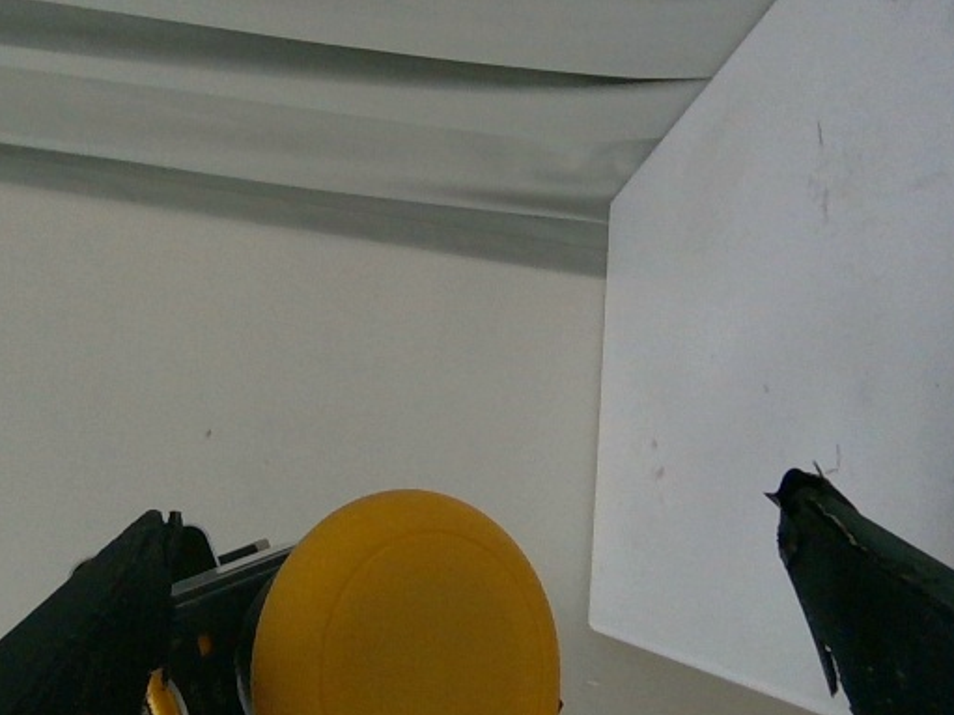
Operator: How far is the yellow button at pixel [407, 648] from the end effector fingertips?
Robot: Estimated at 2.1 centimetres.
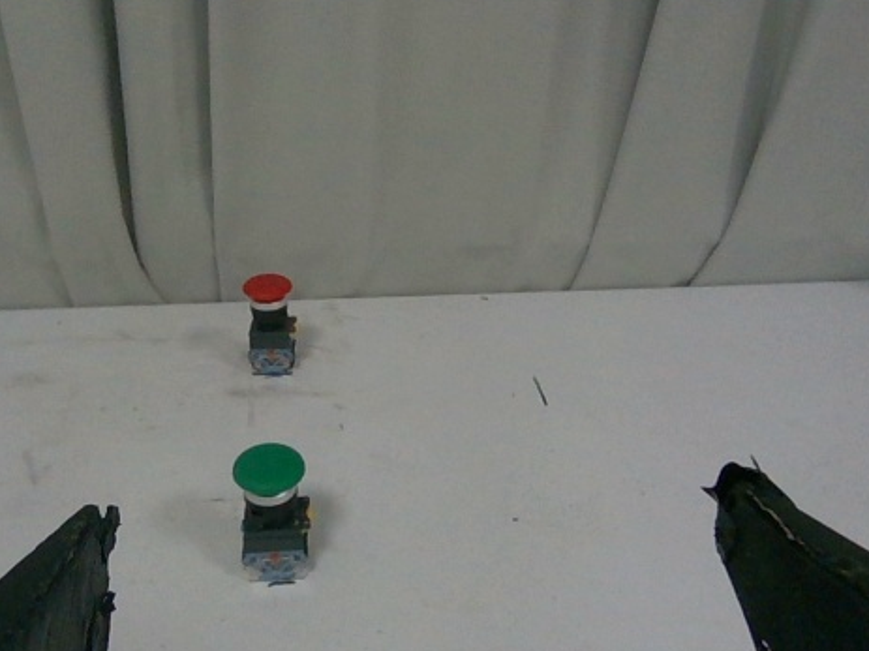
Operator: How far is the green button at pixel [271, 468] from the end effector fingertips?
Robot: Estimated at 29.9 centimetres.
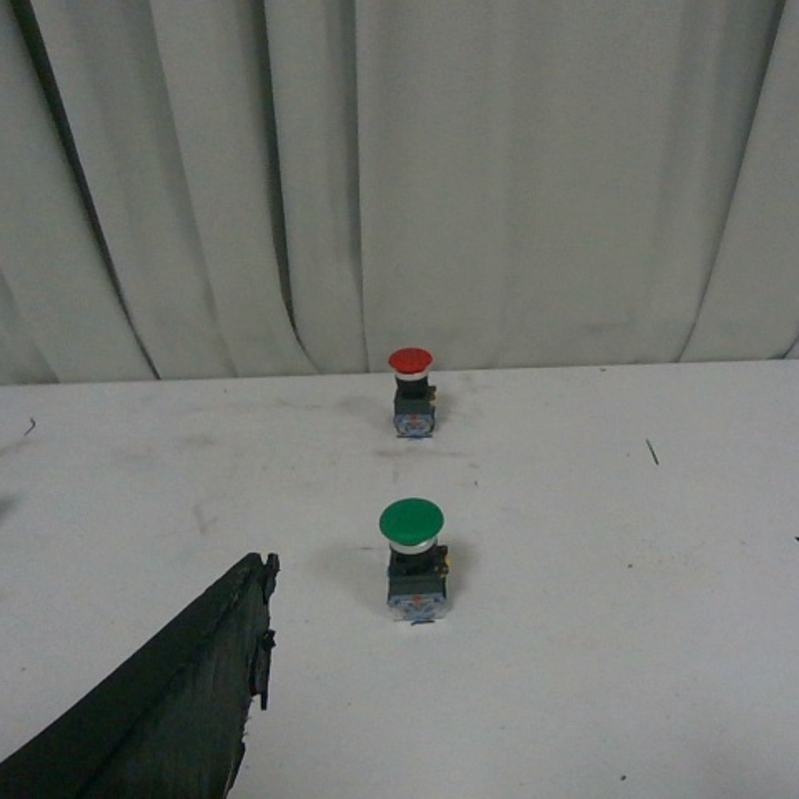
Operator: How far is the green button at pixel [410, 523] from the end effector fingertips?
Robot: Estimated at 29.7 centimetres.
